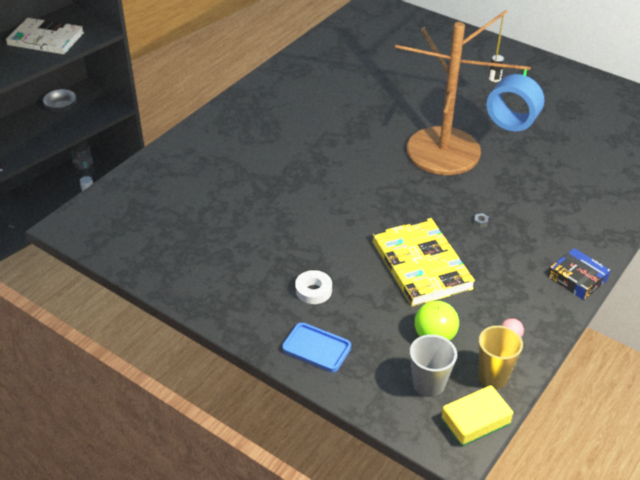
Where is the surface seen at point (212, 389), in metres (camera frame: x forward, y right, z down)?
(2.567, -0.302, 0.420)

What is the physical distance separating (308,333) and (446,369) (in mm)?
272

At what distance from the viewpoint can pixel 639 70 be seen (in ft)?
7.117

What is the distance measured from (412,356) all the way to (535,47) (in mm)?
1141

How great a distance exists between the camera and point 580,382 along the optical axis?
2.595m

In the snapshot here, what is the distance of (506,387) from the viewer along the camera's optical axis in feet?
5.005

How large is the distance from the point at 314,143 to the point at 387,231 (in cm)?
33.8

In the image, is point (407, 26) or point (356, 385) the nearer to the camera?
point (356, 385)

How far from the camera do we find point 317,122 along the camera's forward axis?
2.062m

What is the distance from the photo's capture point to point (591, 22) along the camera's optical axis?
2173 millimetres

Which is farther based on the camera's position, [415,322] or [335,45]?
[335,45]

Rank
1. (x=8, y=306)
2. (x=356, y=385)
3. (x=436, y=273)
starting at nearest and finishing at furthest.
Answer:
(x=8, y=306)
(x=356, y=385)
(x=436, y=273)

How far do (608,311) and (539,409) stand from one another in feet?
1.229

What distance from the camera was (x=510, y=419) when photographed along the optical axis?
1459 mm

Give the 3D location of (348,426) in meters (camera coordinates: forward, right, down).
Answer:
(1.478, 0.046, 0.302)

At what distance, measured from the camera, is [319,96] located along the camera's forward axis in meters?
2.136

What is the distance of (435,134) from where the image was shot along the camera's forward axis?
200.9 centimetres
